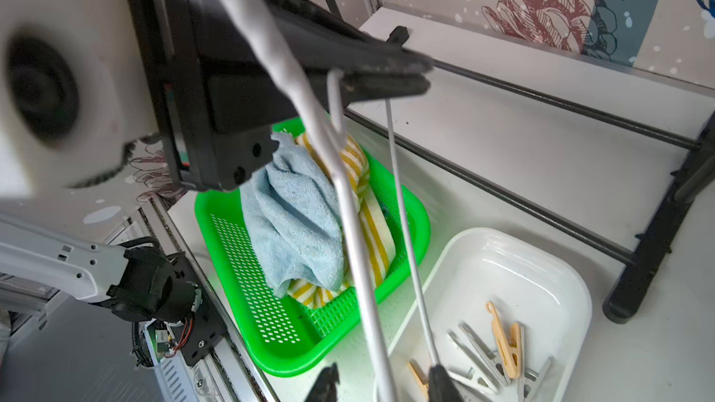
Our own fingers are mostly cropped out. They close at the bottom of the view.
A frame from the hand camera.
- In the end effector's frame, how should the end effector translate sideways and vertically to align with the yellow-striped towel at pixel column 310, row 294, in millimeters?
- Left: 103mm, down: 223mm.
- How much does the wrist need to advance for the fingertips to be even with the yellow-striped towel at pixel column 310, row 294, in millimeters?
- 282mm.
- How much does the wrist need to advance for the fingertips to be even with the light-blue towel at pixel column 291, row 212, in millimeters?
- 308mm.
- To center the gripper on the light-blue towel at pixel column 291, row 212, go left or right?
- Left.
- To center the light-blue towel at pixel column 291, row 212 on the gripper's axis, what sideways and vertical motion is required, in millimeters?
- Left: 123mm, down: 114mm.
